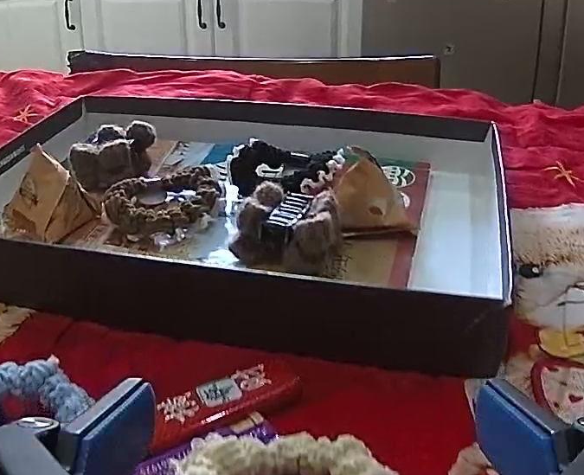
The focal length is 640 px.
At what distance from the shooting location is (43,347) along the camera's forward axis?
28.6 centimetres

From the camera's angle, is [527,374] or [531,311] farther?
[531,311]

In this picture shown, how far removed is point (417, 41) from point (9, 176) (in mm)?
1112

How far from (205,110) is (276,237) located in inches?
7.13

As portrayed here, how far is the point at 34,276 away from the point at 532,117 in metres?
0.42

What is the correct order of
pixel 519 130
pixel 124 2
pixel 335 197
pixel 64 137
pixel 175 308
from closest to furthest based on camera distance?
pixel 175 308 < pixel 335 197 < pixel 64 137 < pixel 519 130 < pixel 124 2

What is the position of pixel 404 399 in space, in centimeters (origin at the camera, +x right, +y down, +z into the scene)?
(4.5, 6.5, 25.2)

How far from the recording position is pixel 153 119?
0.48m

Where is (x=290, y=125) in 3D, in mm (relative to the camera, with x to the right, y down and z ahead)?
(-1, -80, 456)

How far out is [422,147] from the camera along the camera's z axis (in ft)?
1.43

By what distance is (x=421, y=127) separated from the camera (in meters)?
0.43

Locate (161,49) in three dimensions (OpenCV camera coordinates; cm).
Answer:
(-39.5, -56.3, 185.9)

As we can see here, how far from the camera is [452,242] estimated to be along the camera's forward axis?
34.8 centimetres

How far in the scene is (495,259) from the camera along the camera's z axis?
310 millimetres

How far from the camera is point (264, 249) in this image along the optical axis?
329 mm

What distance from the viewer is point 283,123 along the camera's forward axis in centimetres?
45.7

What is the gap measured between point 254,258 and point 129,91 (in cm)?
34.8

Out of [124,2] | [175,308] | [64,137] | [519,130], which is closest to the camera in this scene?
[175,308]

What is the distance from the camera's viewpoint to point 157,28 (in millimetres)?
1831

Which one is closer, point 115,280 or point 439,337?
point 439,337

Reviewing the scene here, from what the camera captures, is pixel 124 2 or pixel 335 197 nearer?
pixel 335 197

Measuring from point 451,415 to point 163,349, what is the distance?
12.9cm

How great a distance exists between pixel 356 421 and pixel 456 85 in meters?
1.24
